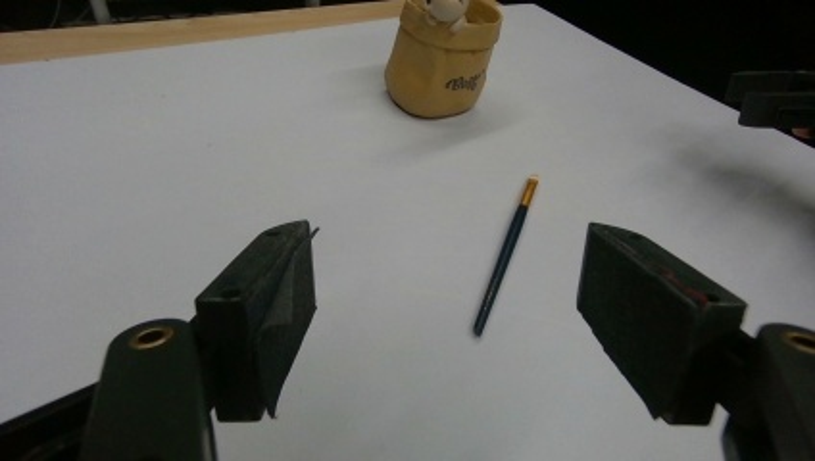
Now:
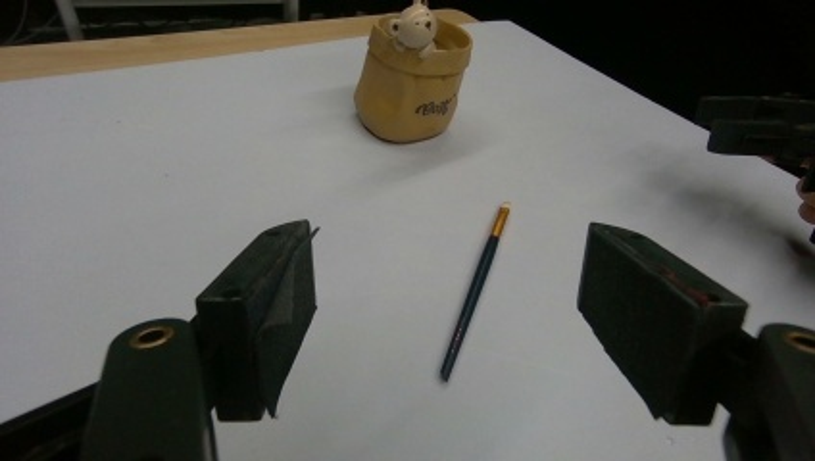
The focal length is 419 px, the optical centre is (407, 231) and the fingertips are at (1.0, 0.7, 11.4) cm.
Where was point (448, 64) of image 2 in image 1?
[478, 38]
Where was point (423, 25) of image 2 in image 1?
[456, 1]
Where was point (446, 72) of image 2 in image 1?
[476, 46]
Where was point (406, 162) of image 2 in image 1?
[435, 137]
